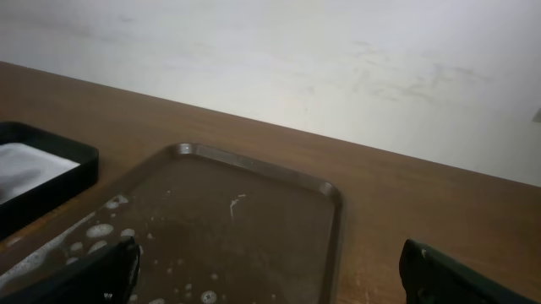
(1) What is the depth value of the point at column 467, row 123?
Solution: 53.8 centimeters
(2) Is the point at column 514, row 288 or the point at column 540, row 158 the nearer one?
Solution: The point at column 514, row 288
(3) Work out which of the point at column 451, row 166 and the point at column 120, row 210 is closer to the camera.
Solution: The point at column 120, row 210
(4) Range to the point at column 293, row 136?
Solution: 59.8 centimeters
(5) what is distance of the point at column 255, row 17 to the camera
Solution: 55.3 centimeters
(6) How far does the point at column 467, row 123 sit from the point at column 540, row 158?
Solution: 15.3 centimeters
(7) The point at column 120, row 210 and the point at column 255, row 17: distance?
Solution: 43.7 centimeters
